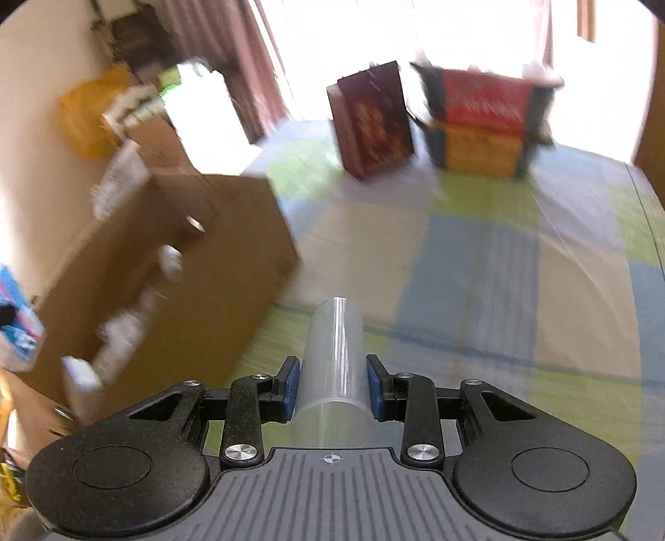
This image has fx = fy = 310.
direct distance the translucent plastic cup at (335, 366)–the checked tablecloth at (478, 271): 25.7 centimeters
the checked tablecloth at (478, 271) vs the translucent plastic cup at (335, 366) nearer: the translucent plastic cup
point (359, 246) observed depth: 36.6 centimeters
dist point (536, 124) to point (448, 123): 11.9 centimeters
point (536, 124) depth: 28.3 centimeters
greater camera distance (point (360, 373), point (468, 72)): point (468, 72)
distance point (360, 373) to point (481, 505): 7.6 centimeters
